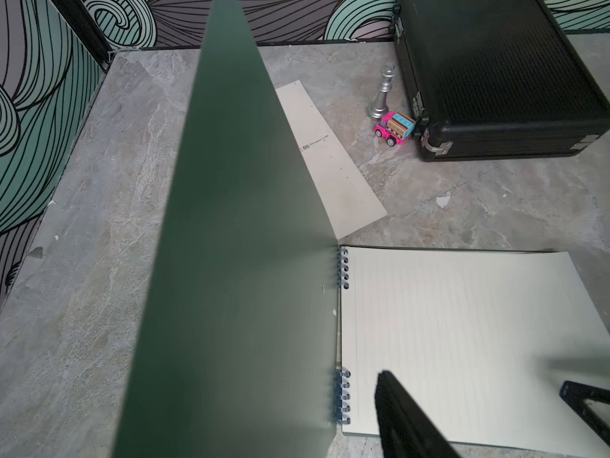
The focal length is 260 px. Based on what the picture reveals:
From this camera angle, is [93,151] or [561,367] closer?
[561,367]

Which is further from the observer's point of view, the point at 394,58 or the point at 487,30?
the point at 394,58

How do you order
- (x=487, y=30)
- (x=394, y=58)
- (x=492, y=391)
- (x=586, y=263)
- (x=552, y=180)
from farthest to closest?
(x=394, y=58)
(x=487, y=30)
(x=552, y=180)
(x=586, y=263)
(x=492, y=391)

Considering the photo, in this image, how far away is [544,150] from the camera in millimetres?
347

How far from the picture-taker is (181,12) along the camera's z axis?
478 mm

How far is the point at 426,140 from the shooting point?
0.345m

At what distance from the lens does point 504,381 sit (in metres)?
0.264

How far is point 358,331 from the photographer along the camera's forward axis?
0.937ft

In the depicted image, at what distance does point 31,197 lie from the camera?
1.301 ft

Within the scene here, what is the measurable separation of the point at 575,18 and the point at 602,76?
0.144m

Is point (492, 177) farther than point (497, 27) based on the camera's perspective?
No

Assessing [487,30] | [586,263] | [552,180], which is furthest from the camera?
[487,30]

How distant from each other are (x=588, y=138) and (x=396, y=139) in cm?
22.2

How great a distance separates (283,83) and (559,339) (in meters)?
0.488

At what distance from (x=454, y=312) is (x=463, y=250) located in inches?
2.92

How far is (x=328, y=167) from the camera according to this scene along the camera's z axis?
367mm

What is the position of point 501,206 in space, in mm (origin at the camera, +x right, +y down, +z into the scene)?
(252, -27, 342)

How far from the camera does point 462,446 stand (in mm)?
244

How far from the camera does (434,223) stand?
0.335 meters

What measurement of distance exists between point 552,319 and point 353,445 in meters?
0.246

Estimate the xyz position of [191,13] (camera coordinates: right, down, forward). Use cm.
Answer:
(-21.0, -37.2, 47.9)

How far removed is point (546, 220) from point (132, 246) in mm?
528

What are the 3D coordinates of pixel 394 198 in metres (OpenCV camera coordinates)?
(0.119, -0.037, 0.351)
